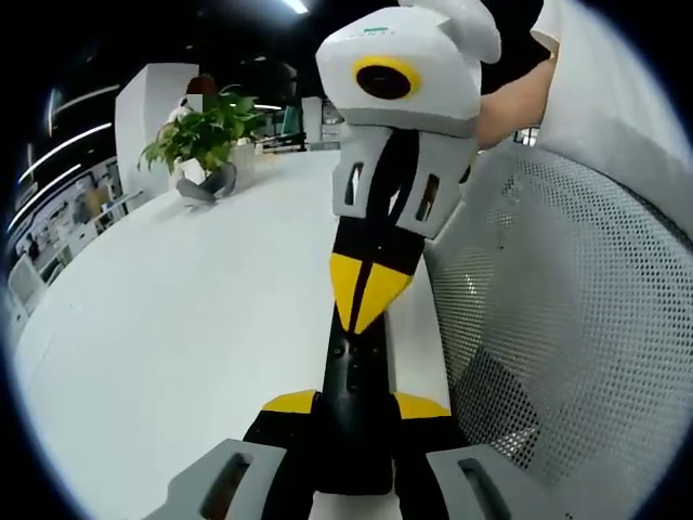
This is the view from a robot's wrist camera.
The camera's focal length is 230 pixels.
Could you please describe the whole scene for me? Two white grippers with black and yellow tips meet at a long black object over a white table. A white perforated basket stands on the right, and a leafy green potted plant is farther back on the left. Behind them is a dark-ceilinged indoor space with bright strip lights.
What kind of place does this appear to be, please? It appears to be an indoor, office-like space.
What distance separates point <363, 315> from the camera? 133 mm
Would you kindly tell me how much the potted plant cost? I can't tell from the photo.
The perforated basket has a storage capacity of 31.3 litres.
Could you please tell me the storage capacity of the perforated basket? The perforated basket has a storage capacity of 31.3 litres.
